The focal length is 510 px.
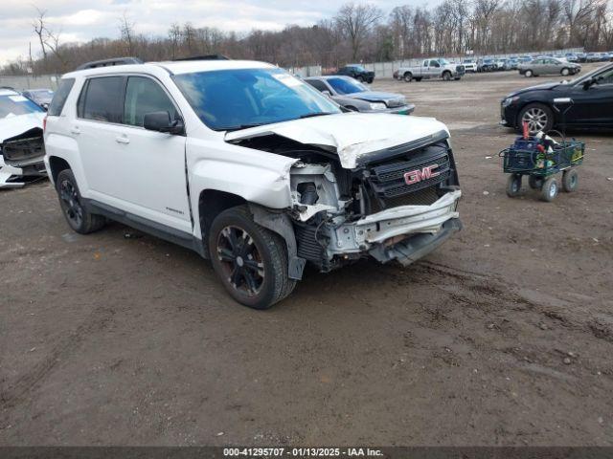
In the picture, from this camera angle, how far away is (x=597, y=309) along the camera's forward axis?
13.1 ft

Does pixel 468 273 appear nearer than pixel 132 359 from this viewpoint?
No

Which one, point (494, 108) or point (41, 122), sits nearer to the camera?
point (41, 122)

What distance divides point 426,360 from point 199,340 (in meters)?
1.68

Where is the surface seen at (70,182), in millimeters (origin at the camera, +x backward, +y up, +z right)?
(-6469, 596, -2969)

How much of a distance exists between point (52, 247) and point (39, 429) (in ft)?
12.7

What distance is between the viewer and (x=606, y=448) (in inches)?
104

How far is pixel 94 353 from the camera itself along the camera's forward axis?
386 cm

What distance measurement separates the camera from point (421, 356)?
11.6 feet

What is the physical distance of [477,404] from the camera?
3.00 m

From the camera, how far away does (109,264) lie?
5707 millimetres

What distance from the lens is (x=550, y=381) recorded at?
318 cm

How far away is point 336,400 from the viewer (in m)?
3.14

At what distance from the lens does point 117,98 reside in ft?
17.5

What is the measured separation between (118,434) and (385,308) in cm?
221

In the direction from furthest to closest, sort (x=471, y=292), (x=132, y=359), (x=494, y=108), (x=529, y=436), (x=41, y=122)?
1. (x=494, y=108)
2. (x=41, y=122)
3. (x=471, y=292)
4. (x=132, y=359)
5. (x=529, y=436)

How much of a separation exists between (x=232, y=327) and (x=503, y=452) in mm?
2171

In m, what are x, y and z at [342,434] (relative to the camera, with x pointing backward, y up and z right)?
(-2.85, -1.14, 0.20)

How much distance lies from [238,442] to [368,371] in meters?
0.99

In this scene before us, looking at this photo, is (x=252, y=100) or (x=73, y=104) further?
(x=73, y=104)

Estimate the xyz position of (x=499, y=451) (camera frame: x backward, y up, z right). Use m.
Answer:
(-2.65, -1.15, 1.00)

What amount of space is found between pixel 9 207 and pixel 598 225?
29.4 ft

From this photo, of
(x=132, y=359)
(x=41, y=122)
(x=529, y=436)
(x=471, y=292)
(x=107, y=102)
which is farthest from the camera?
(x=41, y=122)
